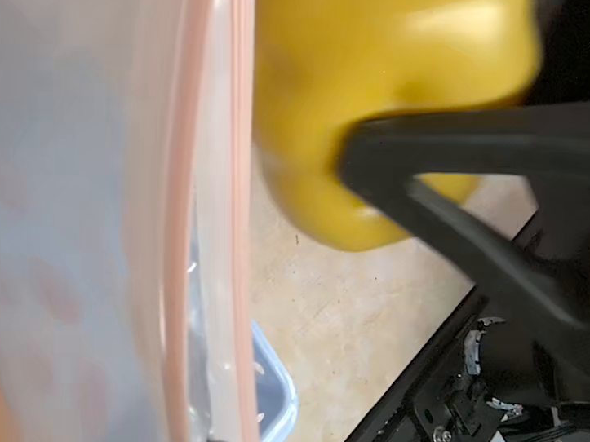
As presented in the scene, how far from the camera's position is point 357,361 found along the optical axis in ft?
1.50

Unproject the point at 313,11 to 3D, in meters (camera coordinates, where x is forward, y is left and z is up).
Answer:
(0.113, -0.003, 0.041)

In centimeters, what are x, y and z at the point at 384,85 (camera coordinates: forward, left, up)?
(11.7, -1.7, 2.7)

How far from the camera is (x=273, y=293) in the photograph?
16.70 inches

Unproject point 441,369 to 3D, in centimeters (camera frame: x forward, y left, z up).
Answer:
(49.9, -11.5, -11.3)

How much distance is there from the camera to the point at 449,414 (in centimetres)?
48.8

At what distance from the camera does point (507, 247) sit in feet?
0.44

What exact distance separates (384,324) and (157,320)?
41.7 centimetres

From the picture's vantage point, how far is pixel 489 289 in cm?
13.8

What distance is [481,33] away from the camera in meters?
0.12

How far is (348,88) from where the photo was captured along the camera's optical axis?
116 mm

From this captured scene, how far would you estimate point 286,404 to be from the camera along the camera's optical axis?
12.39 inches

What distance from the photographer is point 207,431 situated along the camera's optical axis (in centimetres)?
8.8
